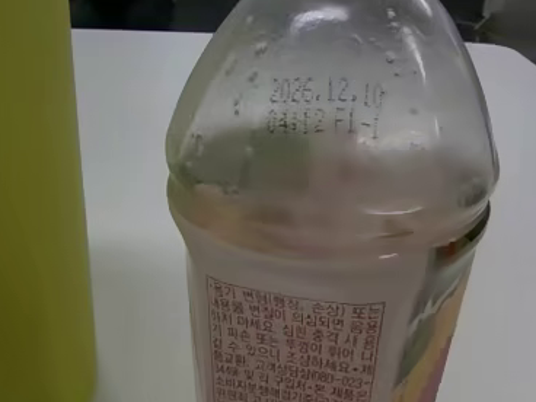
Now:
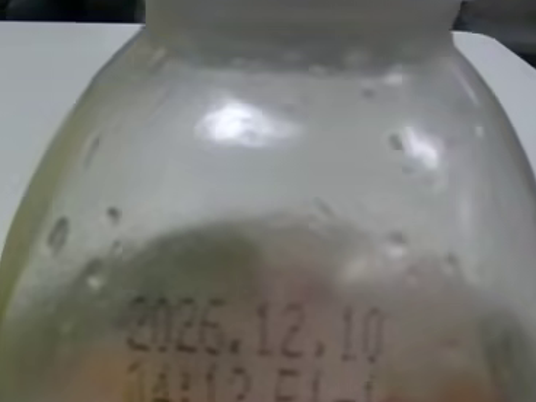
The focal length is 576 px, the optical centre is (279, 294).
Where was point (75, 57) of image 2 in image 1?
[126, 59]
